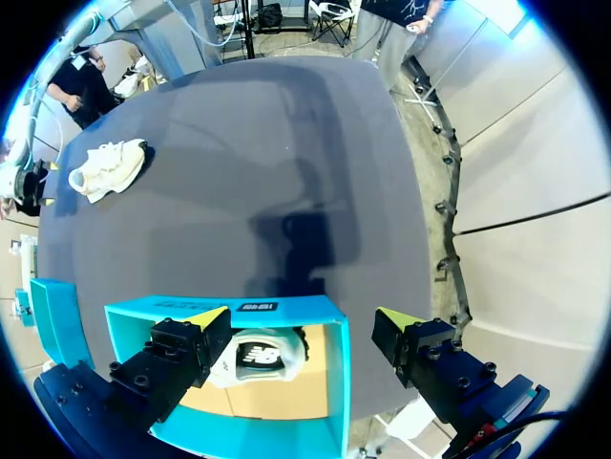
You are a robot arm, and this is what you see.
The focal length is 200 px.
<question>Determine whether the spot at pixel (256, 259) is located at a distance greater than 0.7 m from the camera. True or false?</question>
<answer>False</answer>
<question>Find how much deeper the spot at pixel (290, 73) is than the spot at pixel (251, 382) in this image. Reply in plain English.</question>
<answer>0.104 m more distance.</answer>
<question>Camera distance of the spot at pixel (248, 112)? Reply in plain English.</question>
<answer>The spot at pixel (248, 112) sits about 0.391 m away.</answer>
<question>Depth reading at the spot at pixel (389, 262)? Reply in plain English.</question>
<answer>Estimated at 0.364 m.</answer>
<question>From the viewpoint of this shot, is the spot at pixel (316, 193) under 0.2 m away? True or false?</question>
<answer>False</answer>
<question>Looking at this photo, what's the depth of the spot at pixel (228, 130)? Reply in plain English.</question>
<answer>I'd say 0.382 m.</answer>
